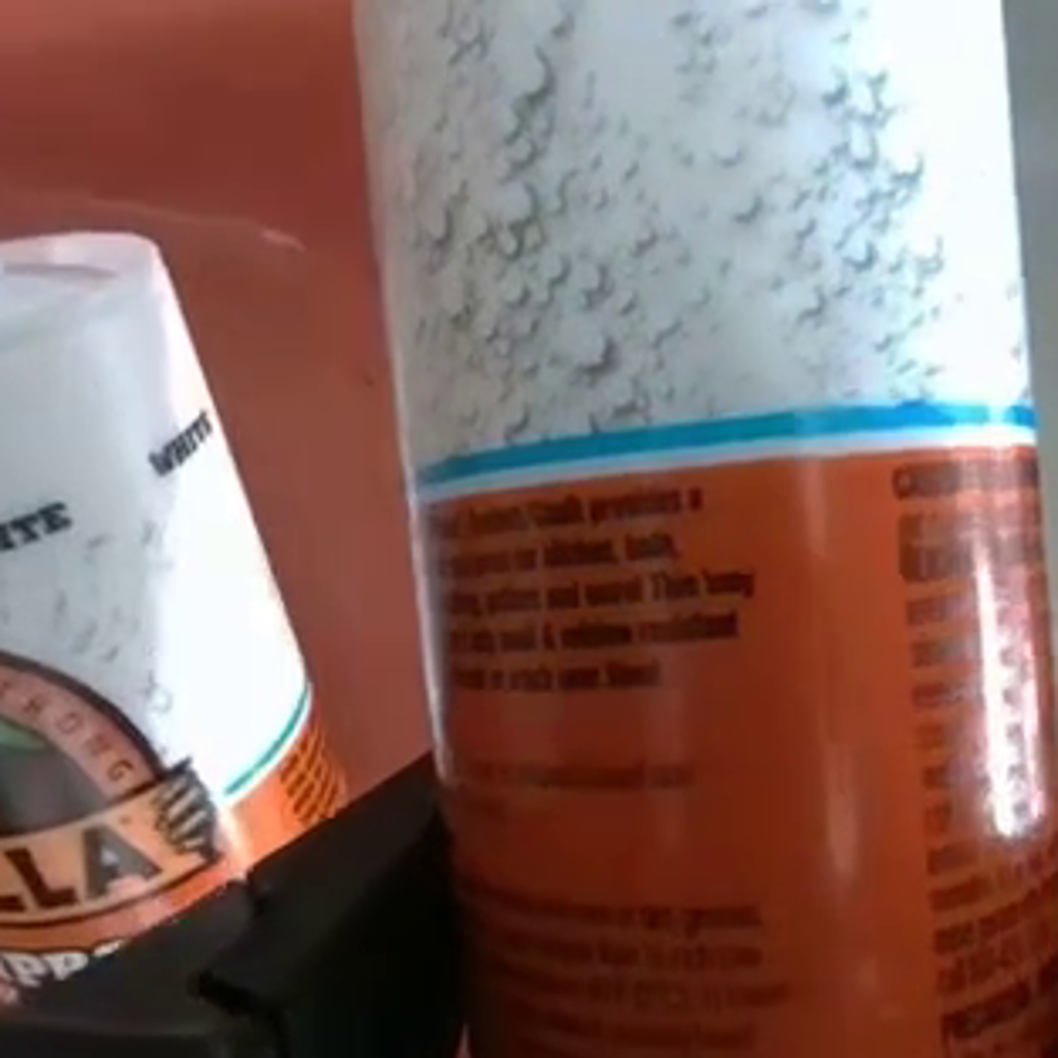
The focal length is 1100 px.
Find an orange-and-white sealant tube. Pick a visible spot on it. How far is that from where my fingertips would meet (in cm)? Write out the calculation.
Where the fingertips would meet: at (756, 779), depth ≈ 10.9 cm
Orange-and-white sealant tube: at (714, 488), depth ≈ 6.8 cm
Ahead = object depth - fingertip depth = 6.8 - 10.9 = -4.1 cm
Right of the fingertips ≈ -0.7 cm
Down from the fingertips ≈ -2.5 cm
Distance = √(ahead² + right² + down²) = √((-4.1)² + (-0.7)² + (-2.5)²) = 4.9 cm
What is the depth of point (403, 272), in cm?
7.8
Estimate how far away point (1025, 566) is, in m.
0.08
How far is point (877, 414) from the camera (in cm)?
6.9
